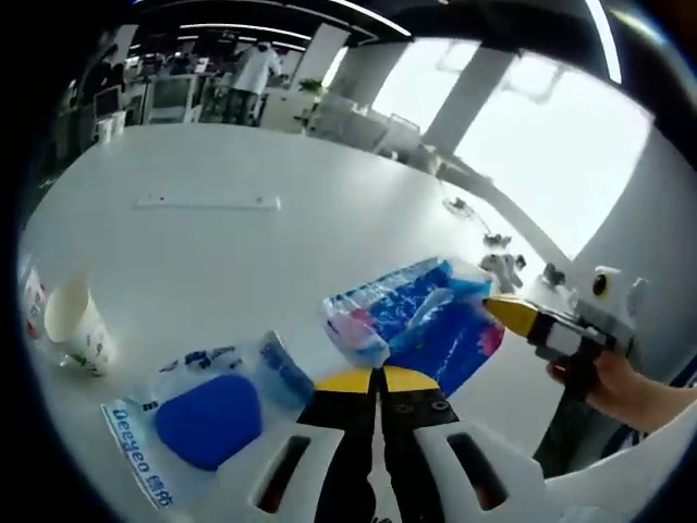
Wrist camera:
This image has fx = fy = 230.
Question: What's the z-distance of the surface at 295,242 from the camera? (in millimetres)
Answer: ~350 millimetres.

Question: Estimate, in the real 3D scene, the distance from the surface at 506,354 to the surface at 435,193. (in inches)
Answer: ~29.9 inches.

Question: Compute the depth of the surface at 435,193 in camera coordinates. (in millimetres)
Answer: ~950 millimetres.

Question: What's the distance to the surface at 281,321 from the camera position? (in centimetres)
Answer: ~24.5 centimetres.

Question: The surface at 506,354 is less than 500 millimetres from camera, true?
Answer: Yes.

